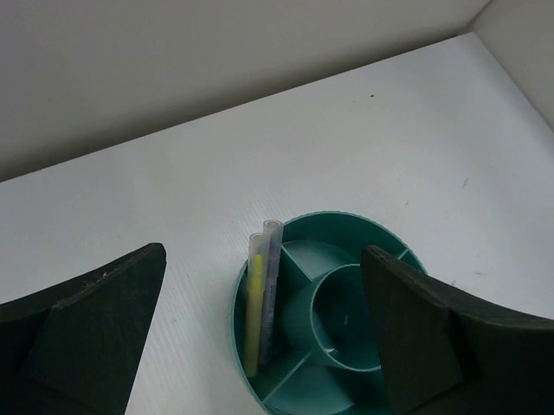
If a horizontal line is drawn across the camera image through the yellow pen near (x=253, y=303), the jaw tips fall above it.
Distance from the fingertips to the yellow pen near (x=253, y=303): 80 mm.
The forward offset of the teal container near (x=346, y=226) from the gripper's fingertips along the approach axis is 76 mm.
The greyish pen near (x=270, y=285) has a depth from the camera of 218 mm.
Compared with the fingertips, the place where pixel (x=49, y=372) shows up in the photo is lower.
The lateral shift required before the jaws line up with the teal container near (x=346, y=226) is 61 mm to the right.
